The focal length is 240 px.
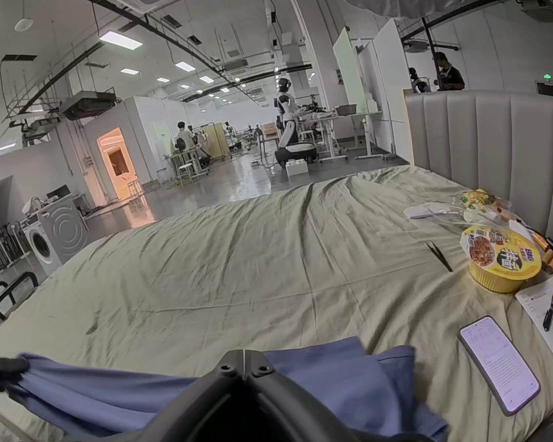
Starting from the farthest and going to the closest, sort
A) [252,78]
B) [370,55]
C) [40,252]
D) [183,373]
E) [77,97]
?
[252,78]
[77,97]
[370,55]
[40,252]
[183,373]

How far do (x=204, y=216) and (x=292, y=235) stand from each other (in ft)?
1.73

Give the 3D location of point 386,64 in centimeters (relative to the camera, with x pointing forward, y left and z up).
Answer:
(252.5, -145.3, 201.8)

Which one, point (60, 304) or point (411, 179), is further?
point (411, 179)

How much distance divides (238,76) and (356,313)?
8.10 m

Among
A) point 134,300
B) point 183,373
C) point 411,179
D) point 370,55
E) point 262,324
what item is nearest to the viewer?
point 183,373

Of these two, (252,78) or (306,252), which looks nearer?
(306,252)

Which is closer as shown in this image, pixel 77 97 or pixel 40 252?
pixel 40 252

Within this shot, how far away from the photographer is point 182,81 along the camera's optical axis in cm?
662.7

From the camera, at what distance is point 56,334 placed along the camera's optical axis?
16.89 inches

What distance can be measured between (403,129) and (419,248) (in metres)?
2.88

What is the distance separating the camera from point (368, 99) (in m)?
3.35

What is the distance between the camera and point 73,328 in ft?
1.47

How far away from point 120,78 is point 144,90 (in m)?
0.96

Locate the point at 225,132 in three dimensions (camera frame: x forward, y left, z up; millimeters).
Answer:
(6924, 1466, 2703)

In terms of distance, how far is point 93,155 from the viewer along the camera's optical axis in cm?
622.7

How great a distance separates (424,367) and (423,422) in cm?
9.5

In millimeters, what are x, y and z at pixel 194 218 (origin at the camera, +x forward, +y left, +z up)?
(1065, 372, 16)

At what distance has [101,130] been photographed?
237.68 inches

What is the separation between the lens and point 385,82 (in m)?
2.83

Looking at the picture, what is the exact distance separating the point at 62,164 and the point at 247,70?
6.59 m

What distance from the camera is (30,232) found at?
5.875 ft

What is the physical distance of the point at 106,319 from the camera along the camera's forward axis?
470mm
